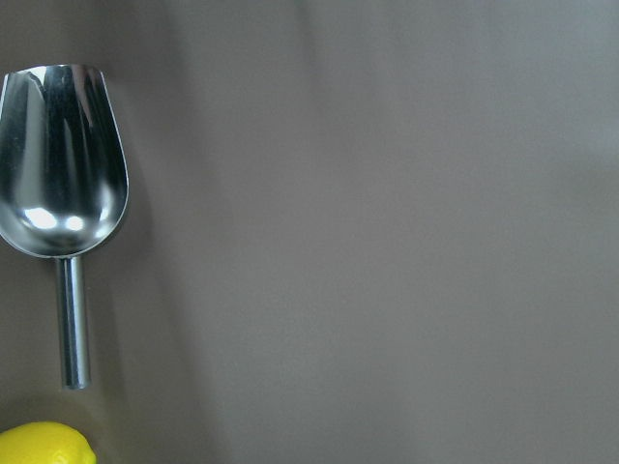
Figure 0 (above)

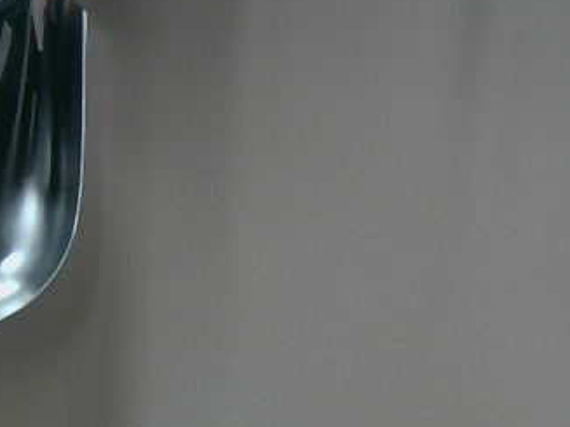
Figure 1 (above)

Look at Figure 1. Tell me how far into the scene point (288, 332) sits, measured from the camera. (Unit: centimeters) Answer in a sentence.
Its depth is about 36.0 cm.
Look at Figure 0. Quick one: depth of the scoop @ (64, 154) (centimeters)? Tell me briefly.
Maybe 33.1 cm.
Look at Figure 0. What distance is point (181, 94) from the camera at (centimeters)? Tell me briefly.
35.5 cm, roughly.
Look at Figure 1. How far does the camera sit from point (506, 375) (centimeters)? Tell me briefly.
36.2 cm from the camera.
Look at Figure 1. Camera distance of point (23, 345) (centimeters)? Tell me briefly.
Close to 36.2 cm.
